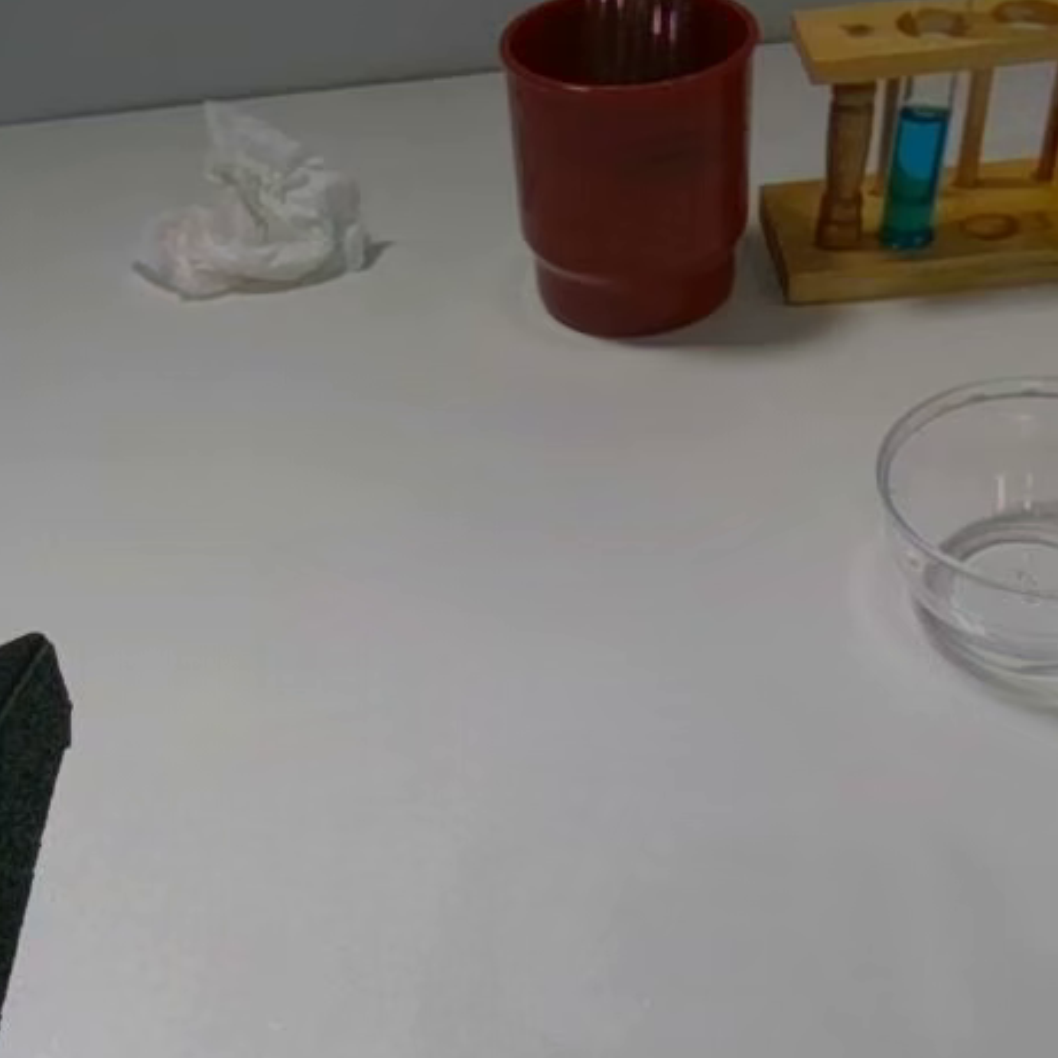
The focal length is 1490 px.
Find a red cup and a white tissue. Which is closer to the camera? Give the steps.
Red cup: at (629, 148), depth ≈ 45.0 cm
White tissue: at (262, 239), depth ≈ 54.6 cm
Depths: 45.0 < 54.6
Answer: red cup
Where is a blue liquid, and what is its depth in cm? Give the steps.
Position in the image: (926, 120)
Edges: (904, 248), (923, 105)
Size in pixels = √((923 - 904)² + (248 - 105)²) = 144 px
Physical size ≈ 4.5 cm
Distance from the camera = focal length × physical size / size in pixels = 1490 × 4.5 / 144 = 46.6 cm
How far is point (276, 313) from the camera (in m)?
0.53
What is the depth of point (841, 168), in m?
0.49
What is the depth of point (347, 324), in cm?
52.0
